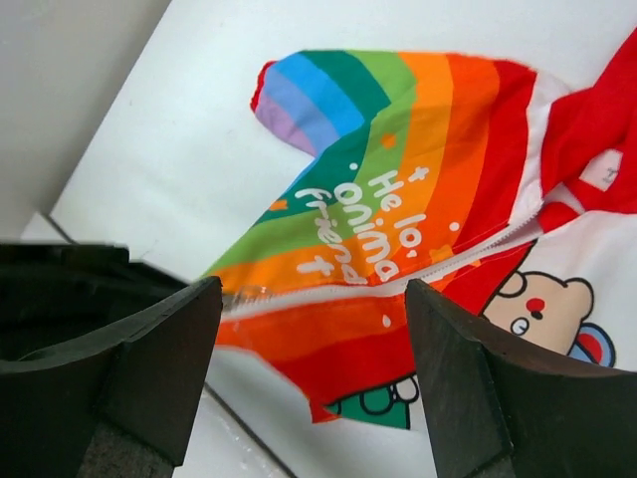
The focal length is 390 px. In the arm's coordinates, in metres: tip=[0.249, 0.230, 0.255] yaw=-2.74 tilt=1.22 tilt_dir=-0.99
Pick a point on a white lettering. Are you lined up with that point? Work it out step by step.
White lettering: pixel (365, 211)
Where the gripper would land if it went straight down: (438, 329)
Offset right in the image ≈ -0.051 m
Offset up in the image ≈ 0.108 m
Image right, in the arm's axes = (cos(yaw), sin(yaw)) = (cos(-2.74), sin(-2.74)) = (-0.920, -0.391)
Image up, in the arm's axes = (-sin(yaw), cos(yaw)) = (0.391, -0.920)
Move = offset right × image right + offset up × image up = -0.051 × (-0.920, -0.391) + 0.108 × (0.391, -0.920) = (0.089, -0.079) m
Target = tip + move = (0.249, 0.230) + (0.089, -0.079) = (0.338, 0.151) m
Length of the move = √(0.089² + (-0.079)²) = 0.119 m
Lined up (within 0.02 m)? 0.119 ≥ 0.02, so no
